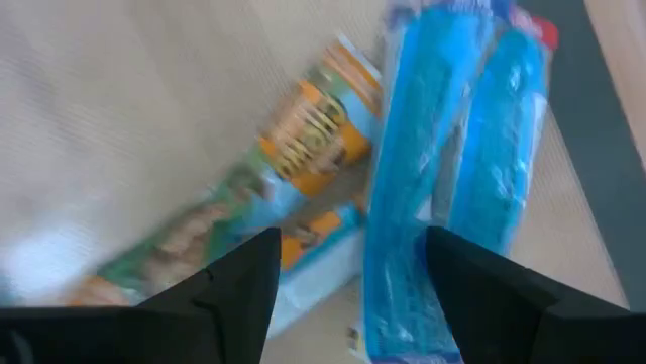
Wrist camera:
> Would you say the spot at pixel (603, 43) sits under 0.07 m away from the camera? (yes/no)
no
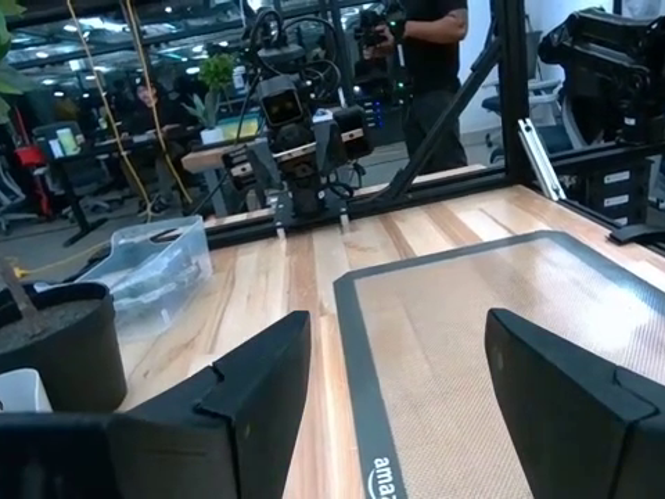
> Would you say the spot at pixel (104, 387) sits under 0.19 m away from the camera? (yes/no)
no
